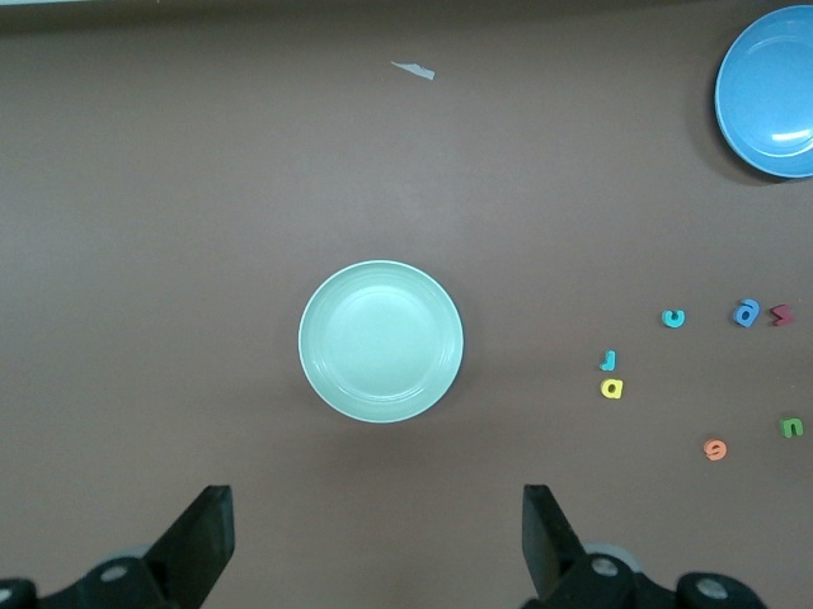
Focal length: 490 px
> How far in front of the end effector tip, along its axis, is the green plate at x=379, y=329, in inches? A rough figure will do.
18
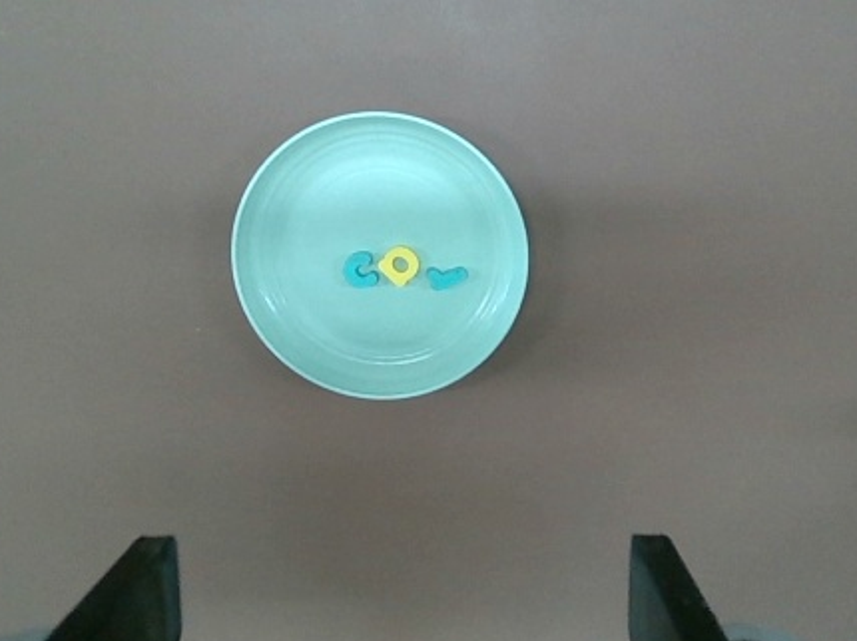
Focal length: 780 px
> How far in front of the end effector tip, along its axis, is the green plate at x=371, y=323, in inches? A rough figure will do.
15
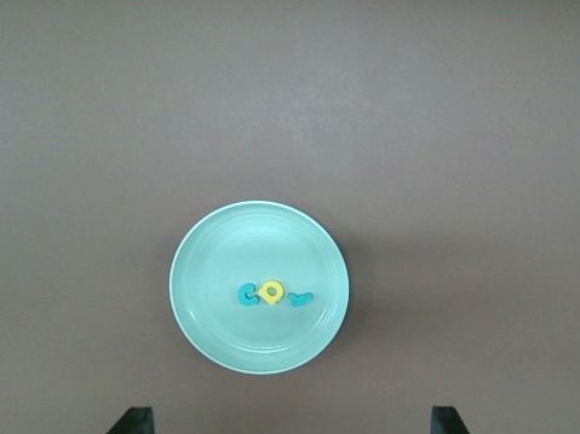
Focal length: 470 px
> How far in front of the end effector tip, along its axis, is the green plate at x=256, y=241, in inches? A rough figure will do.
14
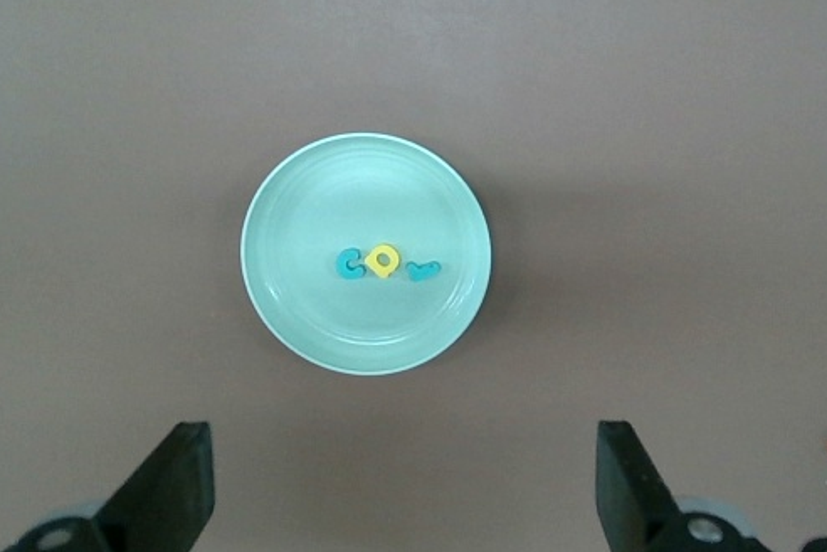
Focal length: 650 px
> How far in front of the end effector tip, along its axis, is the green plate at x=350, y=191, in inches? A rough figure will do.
14
